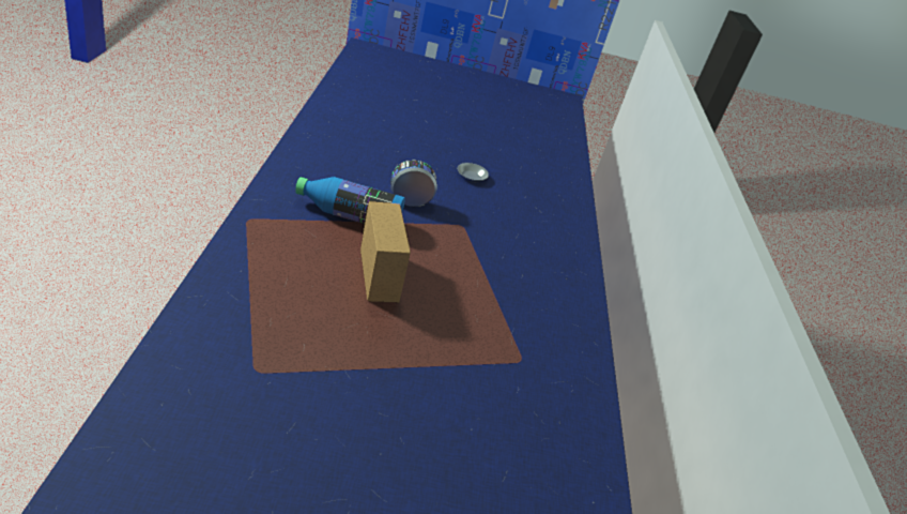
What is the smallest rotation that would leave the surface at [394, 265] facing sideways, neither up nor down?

0°

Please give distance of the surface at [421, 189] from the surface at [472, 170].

8 in

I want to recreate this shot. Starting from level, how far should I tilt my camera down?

36°

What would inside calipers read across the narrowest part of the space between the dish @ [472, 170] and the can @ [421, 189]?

5 in

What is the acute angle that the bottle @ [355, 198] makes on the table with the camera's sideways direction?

11°

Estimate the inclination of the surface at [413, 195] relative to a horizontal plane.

90°

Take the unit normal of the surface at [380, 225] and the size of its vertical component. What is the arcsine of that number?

90°

